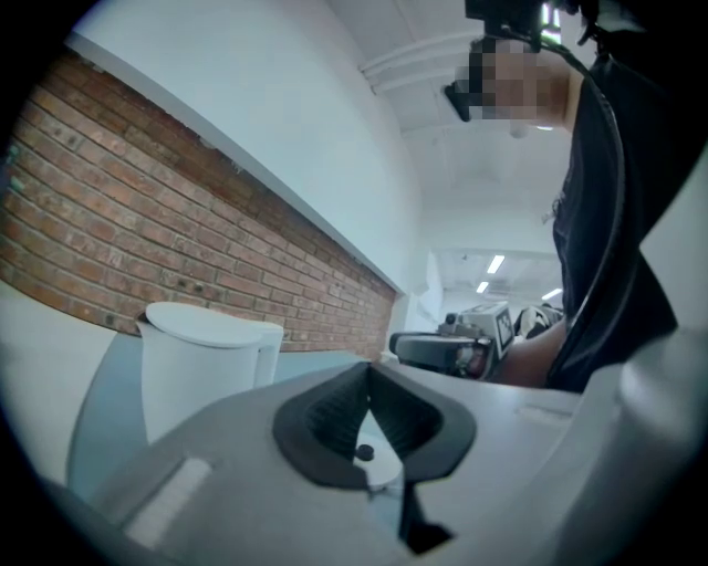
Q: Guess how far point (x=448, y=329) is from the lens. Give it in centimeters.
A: Depth: 22.9 centimeters.
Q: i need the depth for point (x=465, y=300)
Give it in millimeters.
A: The depth is 4930 millimeters.
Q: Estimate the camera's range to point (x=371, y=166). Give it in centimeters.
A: Looks like 104.1 centimeters.
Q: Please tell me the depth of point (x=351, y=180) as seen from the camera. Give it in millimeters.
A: Point (x=351, y=180) sits about 876 millimeters away.
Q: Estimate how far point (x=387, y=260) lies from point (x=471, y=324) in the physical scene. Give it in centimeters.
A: The distance is about 121.6 centimeters.
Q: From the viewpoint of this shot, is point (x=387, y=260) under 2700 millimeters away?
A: yes
